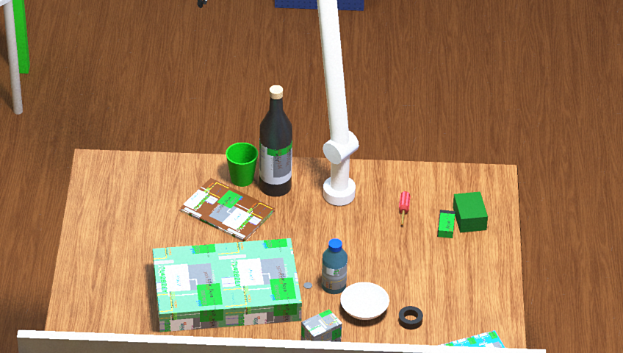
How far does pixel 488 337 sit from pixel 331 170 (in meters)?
0.573

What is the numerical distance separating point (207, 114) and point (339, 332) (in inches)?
76.75

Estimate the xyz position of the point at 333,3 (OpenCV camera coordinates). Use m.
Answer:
(0.047, -0.379, 4.858)

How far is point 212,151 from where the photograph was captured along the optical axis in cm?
655.8

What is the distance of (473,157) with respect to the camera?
21.513 feet

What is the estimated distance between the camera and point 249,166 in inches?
204.46

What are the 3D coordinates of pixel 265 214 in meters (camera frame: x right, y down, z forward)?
(-0.107, 0.088, 5.164)

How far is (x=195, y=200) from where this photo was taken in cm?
519.4

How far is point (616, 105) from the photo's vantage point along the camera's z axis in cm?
673.9

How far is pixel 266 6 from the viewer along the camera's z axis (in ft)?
23.150

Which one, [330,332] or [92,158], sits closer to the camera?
[330,332]

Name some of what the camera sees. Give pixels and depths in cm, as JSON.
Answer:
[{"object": "box", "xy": [470, 212], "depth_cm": 513.0}, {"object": "bowl", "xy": [364, 301], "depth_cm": 497.4}]

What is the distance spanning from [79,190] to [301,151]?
1436 millimetres

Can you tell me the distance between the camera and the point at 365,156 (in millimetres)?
6553

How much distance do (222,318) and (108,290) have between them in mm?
284

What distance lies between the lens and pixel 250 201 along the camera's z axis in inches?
204.56

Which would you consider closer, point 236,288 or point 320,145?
point 236,288

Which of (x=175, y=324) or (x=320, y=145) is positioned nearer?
(x=175, y=324)
